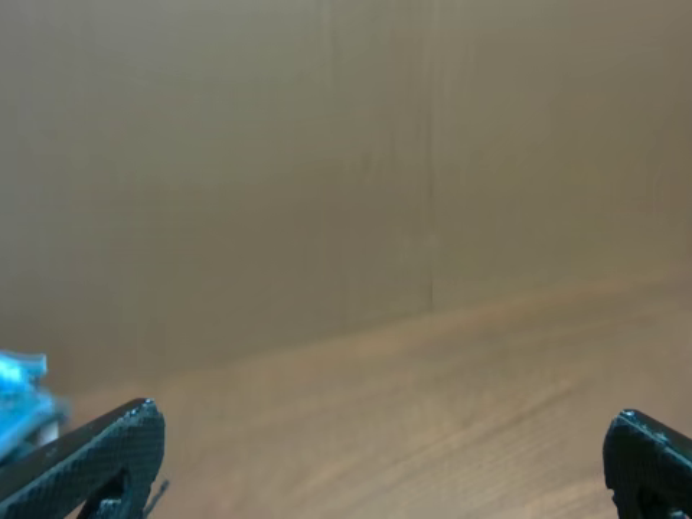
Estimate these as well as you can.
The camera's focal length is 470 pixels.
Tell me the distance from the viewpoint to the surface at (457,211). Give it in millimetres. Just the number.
707
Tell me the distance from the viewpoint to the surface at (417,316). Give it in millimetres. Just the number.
737
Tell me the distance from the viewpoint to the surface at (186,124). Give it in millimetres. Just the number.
551
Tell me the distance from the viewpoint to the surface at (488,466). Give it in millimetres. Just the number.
426
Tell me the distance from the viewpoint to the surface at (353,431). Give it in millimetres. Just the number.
493
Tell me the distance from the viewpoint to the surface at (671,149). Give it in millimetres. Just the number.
813
